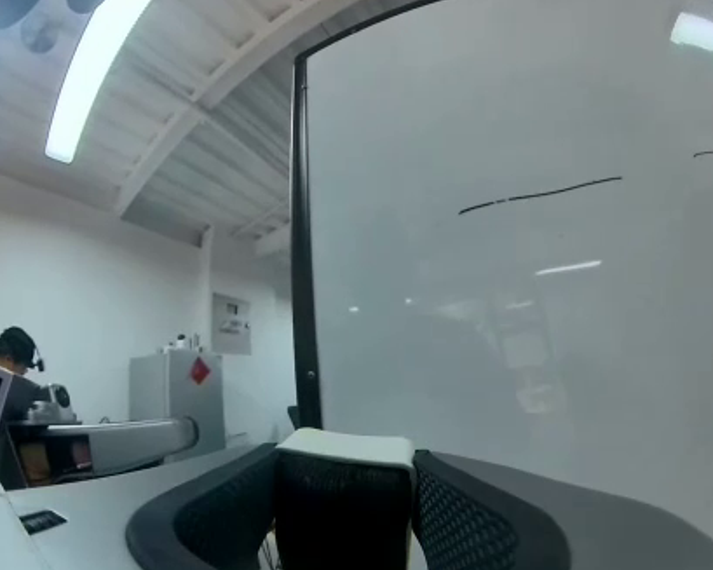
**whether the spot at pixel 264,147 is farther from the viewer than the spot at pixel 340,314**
yes

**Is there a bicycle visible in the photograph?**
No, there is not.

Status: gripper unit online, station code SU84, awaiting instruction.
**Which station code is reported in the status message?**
The reported station code is SU84.

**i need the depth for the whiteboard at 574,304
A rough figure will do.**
0.15 meters

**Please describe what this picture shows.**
The picture shows an indoor workspace with a large whiteboard, a person wearing a headset at the left, a grey cabinet, and a dark mesh-sided object in the foreground.

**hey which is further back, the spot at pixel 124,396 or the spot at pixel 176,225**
the spot at pixel 176,225

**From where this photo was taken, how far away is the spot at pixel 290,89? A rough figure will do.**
1.66 meters

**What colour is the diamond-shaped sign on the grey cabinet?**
The diamond-shaped sign is red.

